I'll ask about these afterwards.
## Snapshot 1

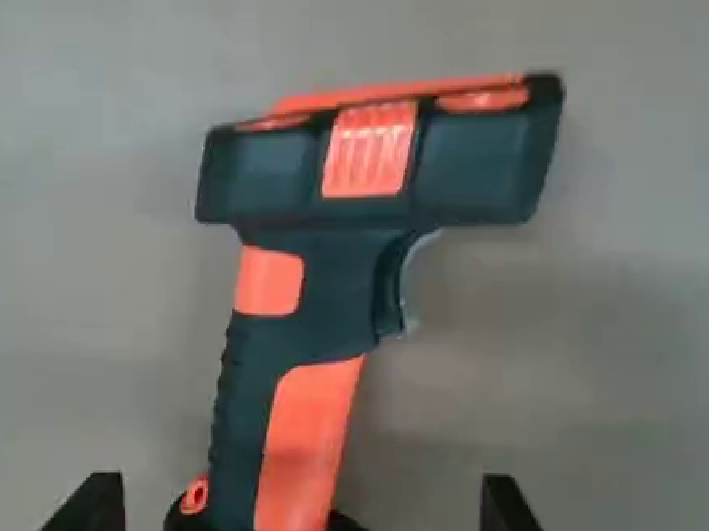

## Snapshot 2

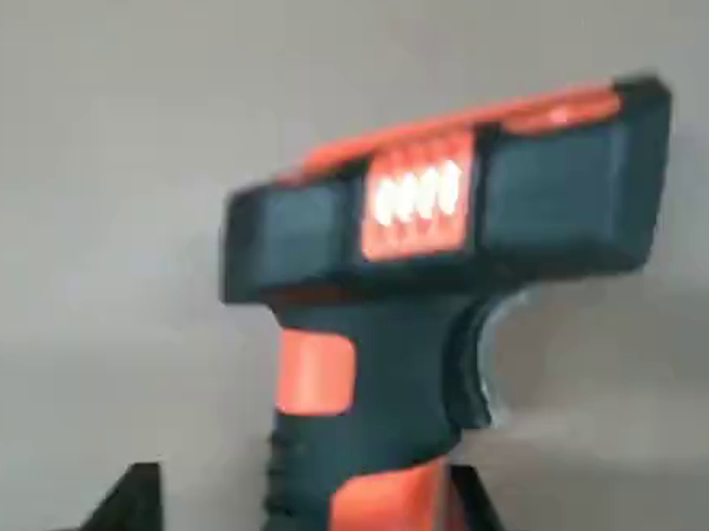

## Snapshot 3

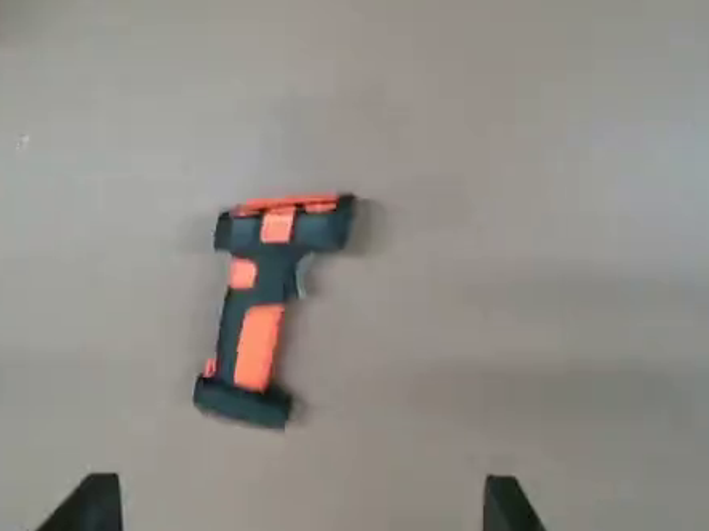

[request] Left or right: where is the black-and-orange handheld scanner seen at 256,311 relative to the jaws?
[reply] left
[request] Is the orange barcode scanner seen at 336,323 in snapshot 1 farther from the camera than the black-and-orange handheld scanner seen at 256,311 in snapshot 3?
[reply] no
